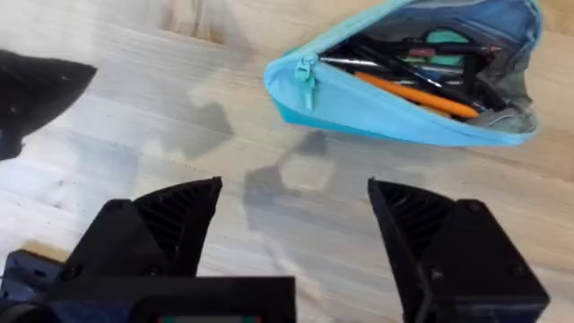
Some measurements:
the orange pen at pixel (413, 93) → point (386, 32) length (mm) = 64
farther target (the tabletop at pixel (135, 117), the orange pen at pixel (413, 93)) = tabletop
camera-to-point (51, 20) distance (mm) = 380
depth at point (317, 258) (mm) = 355
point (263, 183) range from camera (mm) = 359
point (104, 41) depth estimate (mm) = 374
